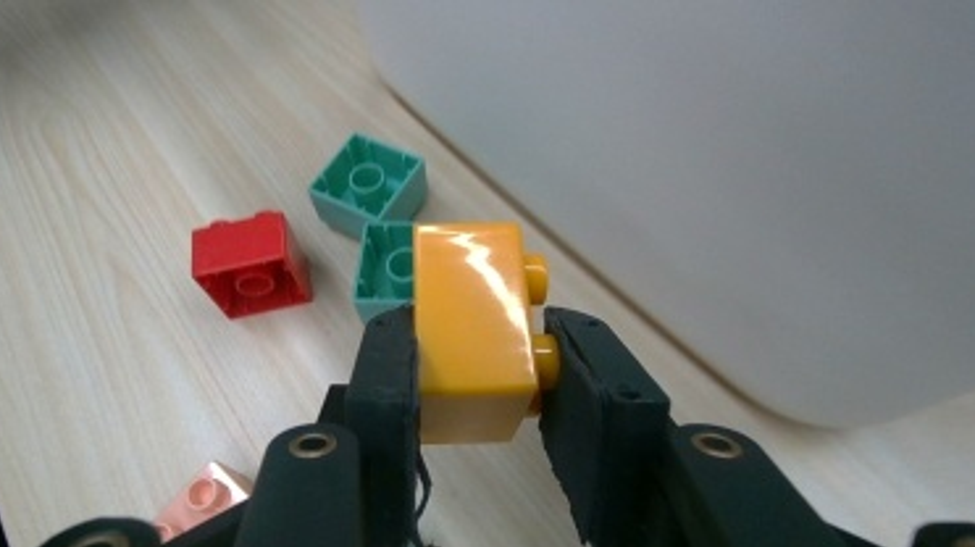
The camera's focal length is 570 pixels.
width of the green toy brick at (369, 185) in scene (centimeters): 3.7
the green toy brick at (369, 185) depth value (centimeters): 21.5
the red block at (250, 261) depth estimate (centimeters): 18.3
